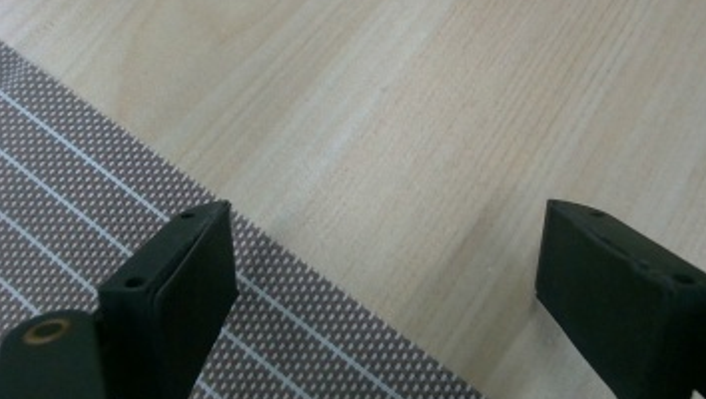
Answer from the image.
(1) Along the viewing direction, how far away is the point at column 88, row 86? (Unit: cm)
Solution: 13.1 cm, roughly.
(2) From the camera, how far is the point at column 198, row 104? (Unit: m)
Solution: Looks like 0.128 m.
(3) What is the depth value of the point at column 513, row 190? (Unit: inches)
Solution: That's 4.6 in.
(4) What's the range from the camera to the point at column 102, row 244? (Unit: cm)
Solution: The camera is 11.6 cm from the point at column 102, row 244.
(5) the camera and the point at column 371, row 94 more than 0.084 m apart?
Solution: yes
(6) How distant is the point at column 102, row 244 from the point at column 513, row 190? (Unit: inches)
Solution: About 4.4 in.
